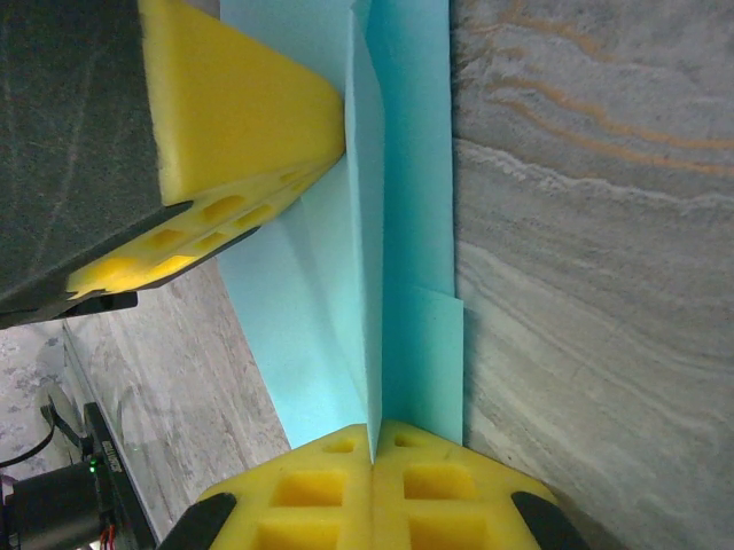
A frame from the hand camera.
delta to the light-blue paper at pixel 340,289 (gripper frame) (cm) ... 0.8 to the left, 2.5 up, 2.3 forward
